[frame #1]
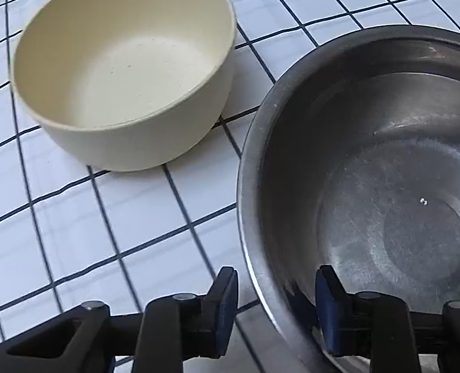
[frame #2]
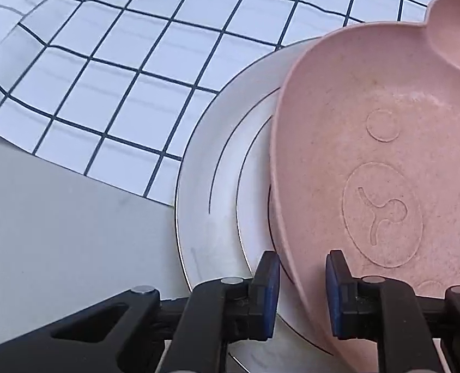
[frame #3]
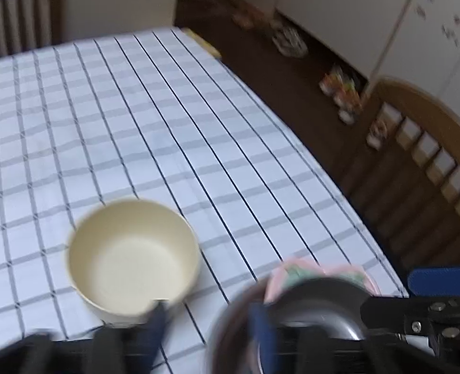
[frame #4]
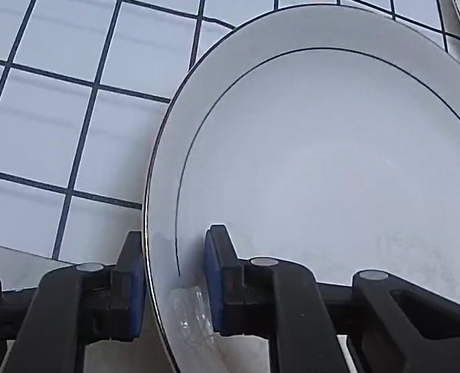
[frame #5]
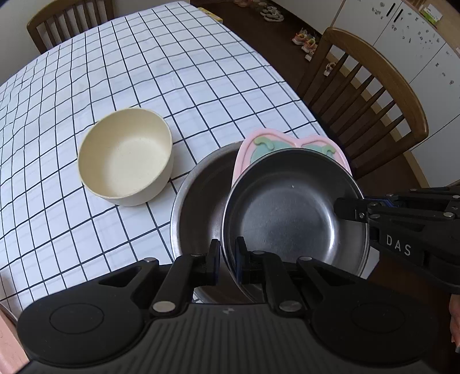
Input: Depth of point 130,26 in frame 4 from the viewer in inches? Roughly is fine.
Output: 8 inches
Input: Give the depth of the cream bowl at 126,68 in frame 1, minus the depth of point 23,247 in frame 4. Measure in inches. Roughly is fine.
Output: 3 inches
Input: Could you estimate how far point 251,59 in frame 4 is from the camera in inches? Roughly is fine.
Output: 7 inches
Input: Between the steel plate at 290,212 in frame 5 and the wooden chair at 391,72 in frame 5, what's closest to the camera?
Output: the steel plate
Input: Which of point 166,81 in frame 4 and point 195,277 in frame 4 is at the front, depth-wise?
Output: point 195,277 in frame 4
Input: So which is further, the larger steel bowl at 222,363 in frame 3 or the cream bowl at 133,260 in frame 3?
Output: the cream bowl
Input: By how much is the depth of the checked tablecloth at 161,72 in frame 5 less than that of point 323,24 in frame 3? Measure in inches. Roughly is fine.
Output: 72 inches
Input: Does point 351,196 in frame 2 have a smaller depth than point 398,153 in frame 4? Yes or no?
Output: yes
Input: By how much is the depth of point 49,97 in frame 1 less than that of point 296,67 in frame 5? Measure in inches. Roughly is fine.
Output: 49 inches
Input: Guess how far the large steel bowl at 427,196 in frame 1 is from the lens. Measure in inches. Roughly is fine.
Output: 7 inches
